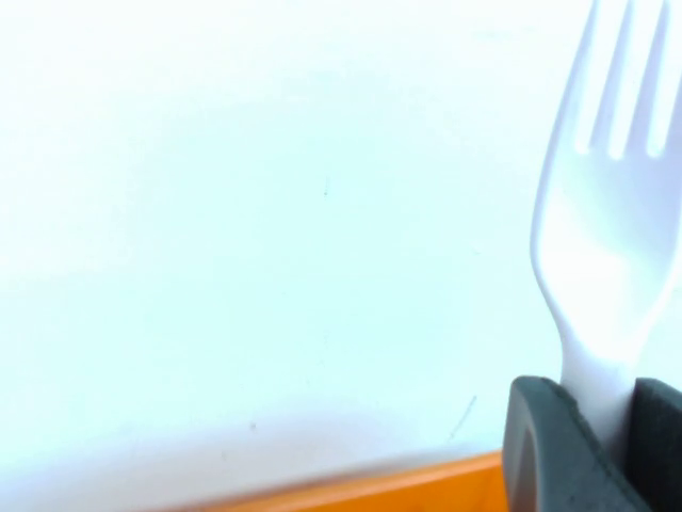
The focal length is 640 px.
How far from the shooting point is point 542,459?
0.277ft

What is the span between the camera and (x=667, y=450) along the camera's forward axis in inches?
3.81

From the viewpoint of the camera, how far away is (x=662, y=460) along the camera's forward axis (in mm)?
98

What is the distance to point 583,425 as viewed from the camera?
0.093 meters

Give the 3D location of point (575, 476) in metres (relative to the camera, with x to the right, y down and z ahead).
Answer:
(0.029, 0.025, 0.080)

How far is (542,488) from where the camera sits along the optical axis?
78mm

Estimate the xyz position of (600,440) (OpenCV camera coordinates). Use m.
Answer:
(0.045, 0.029, 0.111)

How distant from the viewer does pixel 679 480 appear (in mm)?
94

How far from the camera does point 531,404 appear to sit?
0.327 feet

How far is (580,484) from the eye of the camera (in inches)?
3.08

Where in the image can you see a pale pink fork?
(605, 229)
